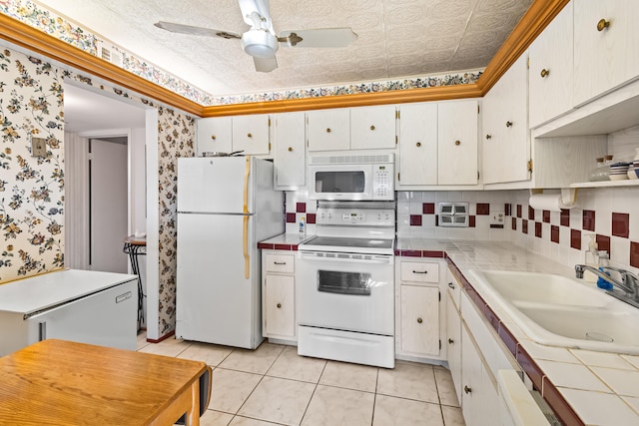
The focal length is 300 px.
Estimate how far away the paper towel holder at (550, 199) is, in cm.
160.0
